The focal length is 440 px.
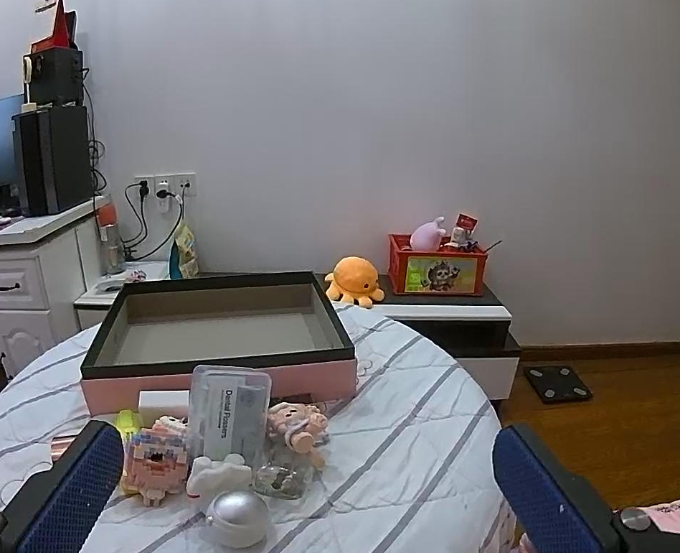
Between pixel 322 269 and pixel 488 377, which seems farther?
pixel 322 269

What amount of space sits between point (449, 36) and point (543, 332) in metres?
1.302

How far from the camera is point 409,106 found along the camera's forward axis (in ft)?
5.008

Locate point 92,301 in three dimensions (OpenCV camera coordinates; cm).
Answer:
(-82.3, 7.7, 131.0)

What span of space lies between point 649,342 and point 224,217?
7.117ft

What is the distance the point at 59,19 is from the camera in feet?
3.642

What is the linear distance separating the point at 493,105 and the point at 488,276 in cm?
68.5

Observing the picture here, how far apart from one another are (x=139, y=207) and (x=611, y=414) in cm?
205.4

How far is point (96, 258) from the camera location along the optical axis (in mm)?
1466

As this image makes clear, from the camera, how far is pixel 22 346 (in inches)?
46.46

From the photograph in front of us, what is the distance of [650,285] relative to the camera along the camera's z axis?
1.801 meters

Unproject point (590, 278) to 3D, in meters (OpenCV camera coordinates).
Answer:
(1.138, -0.006, 1.776)

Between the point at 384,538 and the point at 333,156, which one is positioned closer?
the point at 384,538

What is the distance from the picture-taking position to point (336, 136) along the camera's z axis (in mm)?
1551

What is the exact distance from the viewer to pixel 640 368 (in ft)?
5.988

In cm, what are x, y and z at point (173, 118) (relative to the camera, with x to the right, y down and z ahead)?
(-60.3, -59.2, 148.5)

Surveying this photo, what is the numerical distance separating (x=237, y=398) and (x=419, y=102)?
4.756ft

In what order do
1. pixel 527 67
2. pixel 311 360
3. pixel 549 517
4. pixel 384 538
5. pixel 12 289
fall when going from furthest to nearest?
pixel 527 67 > pixel 12 289 > pixel 311 360 > pixel 384 538 > pixel 549 517

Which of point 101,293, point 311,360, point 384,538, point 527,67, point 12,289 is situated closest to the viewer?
point 384,538

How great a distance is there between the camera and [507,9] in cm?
140.2

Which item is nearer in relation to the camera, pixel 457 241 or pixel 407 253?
pixel 407 253

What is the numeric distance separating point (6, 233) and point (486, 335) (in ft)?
5.212

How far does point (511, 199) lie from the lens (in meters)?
1.655
